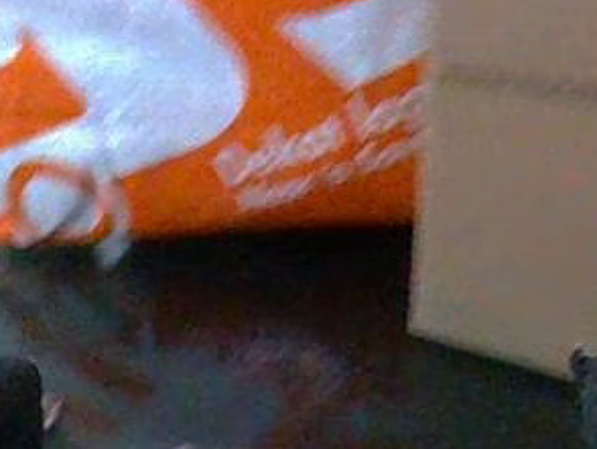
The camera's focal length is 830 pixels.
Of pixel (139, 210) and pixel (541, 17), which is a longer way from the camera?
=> From the camera's viewpoint, the farther of pixel (139, 210) and pixel (541, 17) is pixel (139, 210).
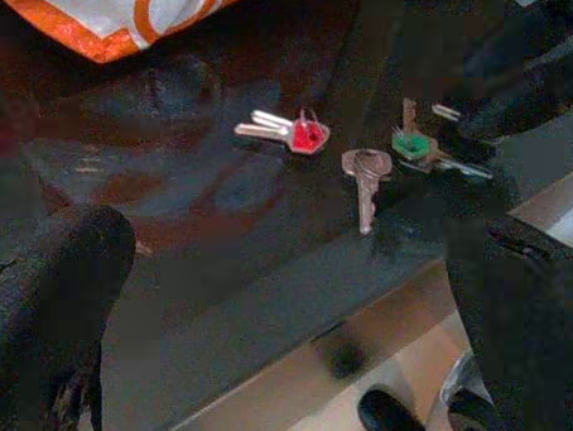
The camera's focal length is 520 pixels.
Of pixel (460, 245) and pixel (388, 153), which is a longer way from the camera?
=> From the camera's viewpoint, the farther of pixel (460, 245) and pixel (388, 153) is pixel (388, 153).
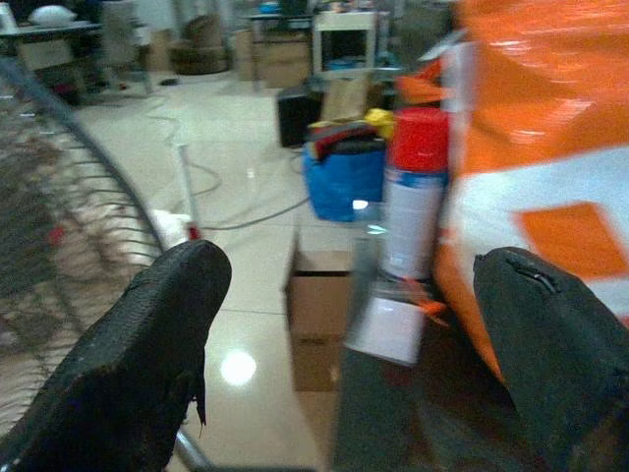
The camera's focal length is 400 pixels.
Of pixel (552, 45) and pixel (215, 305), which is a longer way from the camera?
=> From the camera's viewpoint, the farther of pixel (552, 45) and pixel (215, 305) is pixel (552, 45).
